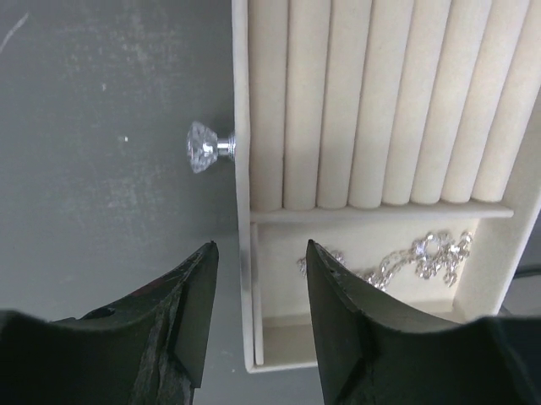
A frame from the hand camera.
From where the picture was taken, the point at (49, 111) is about 13.0 cm away.
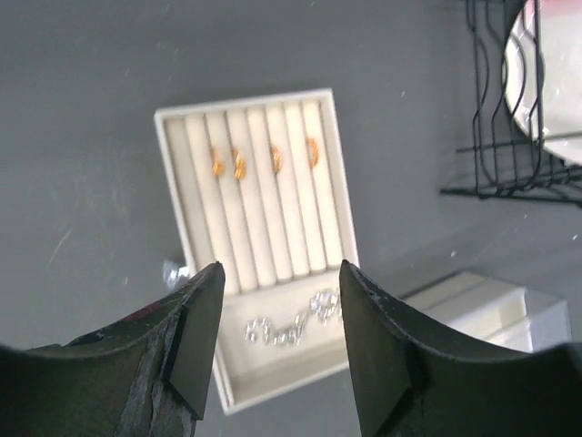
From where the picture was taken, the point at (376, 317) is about 9.1 cm away.
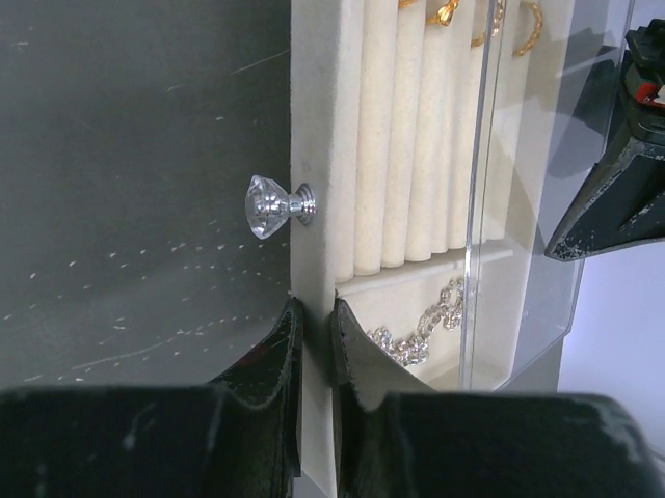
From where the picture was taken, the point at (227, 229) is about 21.2 cm away.
